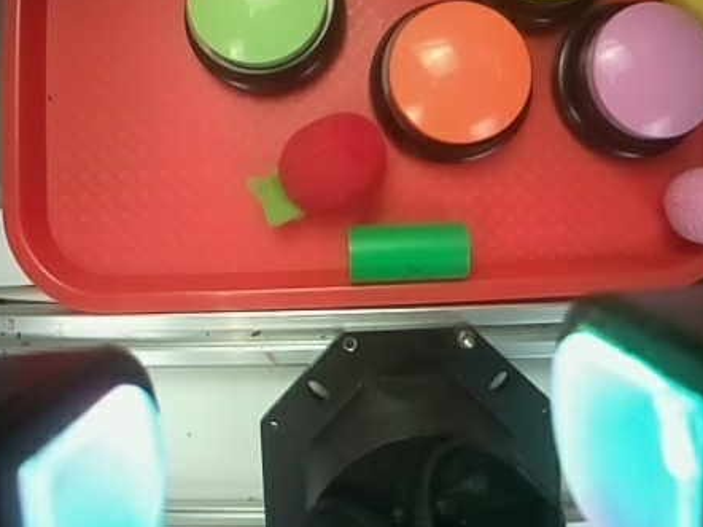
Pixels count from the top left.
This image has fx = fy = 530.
If tape were laid horizontally from the left edge of the picture, which would it reach using less tape, the orange button at x=454, y=77 or the toy?
Options: the toy | the orange button

the toy

Making a two-panel strip of the toy and the orange button at x=454, y=77 arranged as they are in the photo, which panel goes on the left, the orange button at x=454, y=77 or the toy?
Options: the toy | the orange button

the toy

